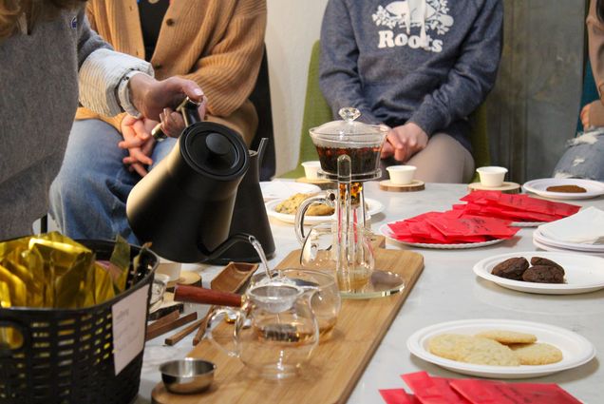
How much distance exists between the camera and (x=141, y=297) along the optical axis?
804 mm

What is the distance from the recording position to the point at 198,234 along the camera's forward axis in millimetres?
1141

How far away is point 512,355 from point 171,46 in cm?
220

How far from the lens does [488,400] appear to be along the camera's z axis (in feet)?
2.61

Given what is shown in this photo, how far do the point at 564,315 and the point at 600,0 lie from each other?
204cm

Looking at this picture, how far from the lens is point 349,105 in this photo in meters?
3.00

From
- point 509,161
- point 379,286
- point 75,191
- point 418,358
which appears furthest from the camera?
point 509,161

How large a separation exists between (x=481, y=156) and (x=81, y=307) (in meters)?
2.58

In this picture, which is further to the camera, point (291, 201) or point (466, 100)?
point (466, 100)

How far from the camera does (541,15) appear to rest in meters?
3.30

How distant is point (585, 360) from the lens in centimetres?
89

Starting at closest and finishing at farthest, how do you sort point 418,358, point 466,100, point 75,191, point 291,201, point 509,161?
1. point 418,358
2. point 291,201
3. point 75,191
4. point 466,100
5. point 509,161

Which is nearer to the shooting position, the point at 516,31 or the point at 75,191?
the point at 75,191

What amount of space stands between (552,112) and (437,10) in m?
0.74

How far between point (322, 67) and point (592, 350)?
237 cm

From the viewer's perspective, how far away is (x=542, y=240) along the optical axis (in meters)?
1.46

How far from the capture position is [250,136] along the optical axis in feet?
9.88

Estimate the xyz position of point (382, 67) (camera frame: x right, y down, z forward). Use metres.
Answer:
(0.30, -0.50, 3.05)

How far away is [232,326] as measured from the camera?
40.6 inches

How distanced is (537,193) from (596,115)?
99cm

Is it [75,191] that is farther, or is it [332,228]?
[75,191]

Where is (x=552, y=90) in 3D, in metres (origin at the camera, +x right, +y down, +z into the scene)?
(1.03, -0.46, 3.36)

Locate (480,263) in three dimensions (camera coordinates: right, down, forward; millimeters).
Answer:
(283, 98, 1295)
